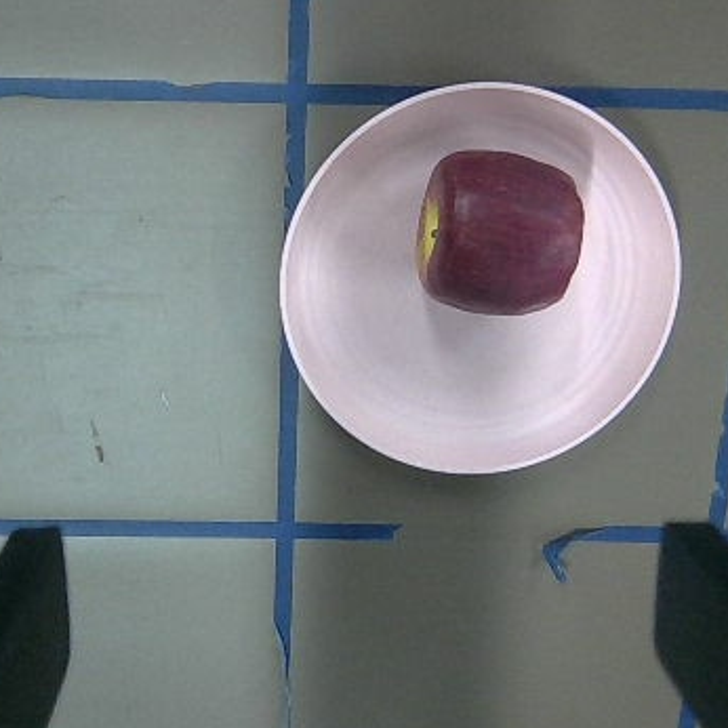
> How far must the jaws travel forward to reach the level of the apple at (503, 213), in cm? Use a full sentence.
To be level with the apple at (503, 213), the gripper must still advance 27.9 cm.
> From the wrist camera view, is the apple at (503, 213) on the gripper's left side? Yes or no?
no
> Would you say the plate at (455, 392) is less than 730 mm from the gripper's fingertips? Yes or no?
yes
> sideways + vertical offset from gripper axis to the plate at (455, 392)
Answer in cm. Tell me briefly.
Move 6.9 cm right and 7.9 cm down.
